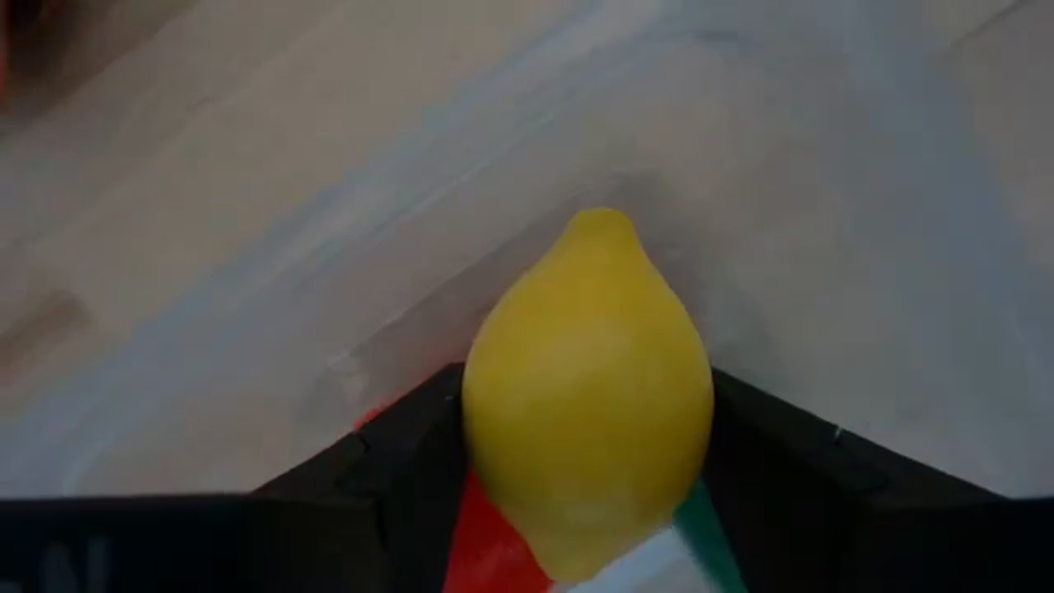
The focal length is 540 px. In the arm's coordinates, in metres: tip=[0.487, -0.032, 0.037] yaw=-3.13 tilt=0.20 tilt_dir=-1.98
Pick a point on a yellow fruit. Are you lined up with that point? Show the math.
Yellow fruit: pixel (588, 387)
Spot straight below the gripper: (579, 394)
Error right in the picture ≈ -0.003 m
Error up in the picture ≈ 0.011 m
Picture right, in the arm's axes = (cos(yaw), sin(yaw)) = (cos(-3.13), sin(-3.13)) = (-1.000, -0.012)
Picture up, in the arm's axes = (-sin(yaw), cos(yaw)) = (0.012, -1.000)
Move = error right × picture right + error up × picture up = -0.003 × (-1.000, -0.012) + 0.011 × (0.012, -1.000) = (0.003, -0.011) m
Target = tip + move = (0.487, -0.032) + (0.003, -0.011) = (0.490, -0.043) m
Distance to move = √(0.003² + (-0.011)²) = 0.011 m
Lined up (within 0.02 m)? 0.011 < 0.02, so yes
